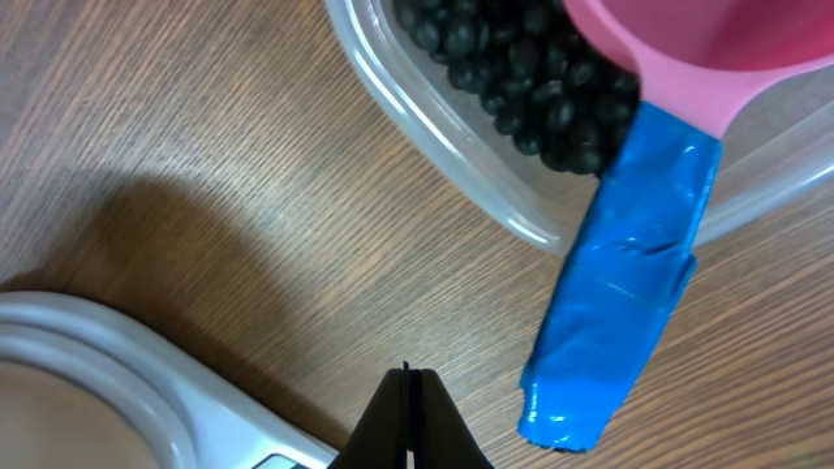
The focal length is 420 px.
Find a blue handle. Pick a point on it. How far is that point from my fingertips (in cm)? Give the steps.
Where the fingertips would meet: pixel (411, 388), depth ≈ 9.5 cm
Blue handle: pixel (630, 262), depth ≈ 8.8 cm
Ahead = object depth - fingertip depth = 8.8 - 9.5 = -0.7 cm
Right of the fingertips ≈ 4.6 cm
Down from the fingertips ≈ -2.9 cm
Total distance = sqrt(ahead^2 + right^2 + down^2) = sqrt((-0.7)^2 + 4.6^2 + (-2.9)^2) = 5.5 cm
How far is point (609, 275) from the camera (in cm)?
8.9
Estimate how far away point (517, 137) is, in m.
0.115
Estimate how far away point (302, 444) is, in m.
0.226
